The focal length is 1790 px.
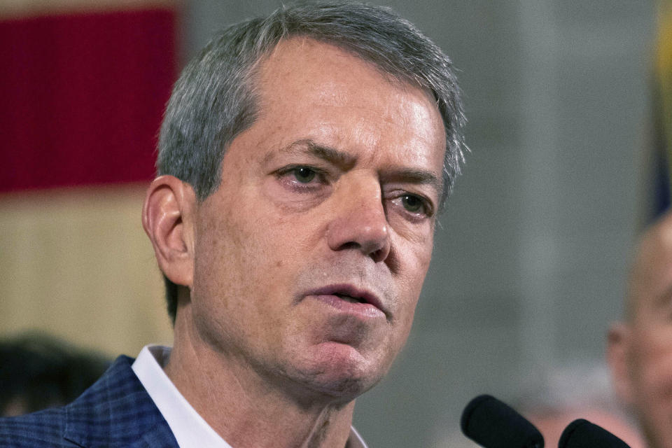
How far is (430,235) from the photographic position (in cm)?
436

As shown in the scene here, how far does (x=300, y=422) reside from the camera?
3.96 m

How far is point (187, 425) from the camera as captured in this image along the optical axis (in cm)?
390

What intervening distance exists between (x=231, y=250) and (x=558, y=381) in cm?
439

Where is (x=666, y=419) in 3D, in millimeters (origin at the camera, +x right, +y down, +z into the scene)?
(878, 519, 4762)

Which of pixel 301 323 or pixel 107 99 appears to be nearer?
pixel 301 323

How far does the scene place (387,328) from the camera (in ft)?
12.9

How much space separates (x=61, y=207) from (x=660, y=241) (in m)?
6.20

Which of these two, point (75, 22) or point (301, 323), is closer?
point (301, 323)

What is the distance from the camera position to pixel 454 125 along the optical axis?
4.56 meters

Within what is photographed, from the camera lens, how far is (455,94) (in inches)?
178

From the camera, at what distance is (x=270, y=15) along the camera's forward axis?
14.5 ft

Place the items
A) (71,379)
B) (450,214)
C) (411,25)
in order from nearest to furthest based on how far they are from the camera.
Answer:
(411,25) → (71,379) → (450,214)

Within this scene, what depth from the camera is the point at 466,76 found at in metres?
10.3

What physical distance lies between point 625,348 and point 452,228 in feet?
16.5

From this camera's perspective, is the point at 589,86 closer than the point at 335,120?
No

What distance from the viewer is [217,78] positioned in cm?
424

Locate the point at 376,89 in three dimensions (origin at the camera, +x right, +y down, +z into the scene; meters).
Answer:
(0.09, -0.31, 4.06)

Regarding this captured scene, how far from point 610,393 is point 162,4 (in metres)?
4.34

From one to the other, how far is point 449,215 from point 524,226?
44cm

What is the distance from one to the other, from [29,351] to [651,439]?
2169mm

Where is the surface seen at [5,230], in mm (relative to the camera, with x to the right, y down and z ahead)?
(-2003, 40, 10867)

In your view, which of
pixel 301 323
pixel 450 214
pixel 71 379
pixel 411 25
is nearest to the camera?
pixel 301 323
